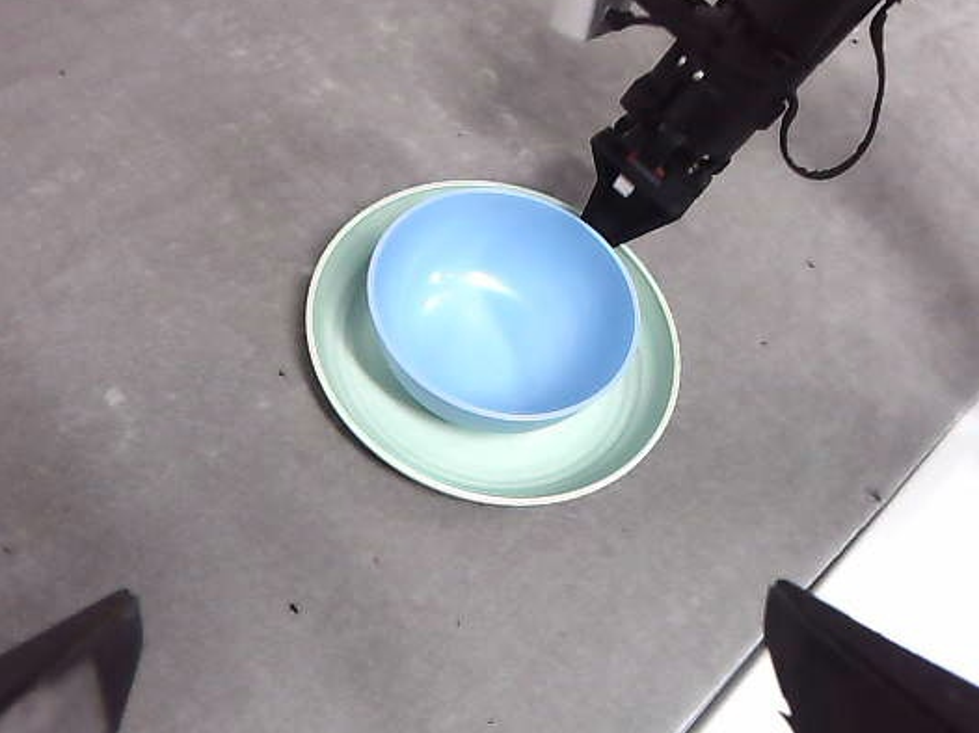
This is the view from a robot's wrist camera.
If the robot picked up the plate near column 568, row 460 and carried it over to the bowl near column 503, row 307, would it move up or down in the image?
Up
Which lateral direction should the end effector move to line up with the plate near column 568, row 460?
Right
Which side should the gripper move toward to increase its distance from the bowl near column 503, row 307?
Left
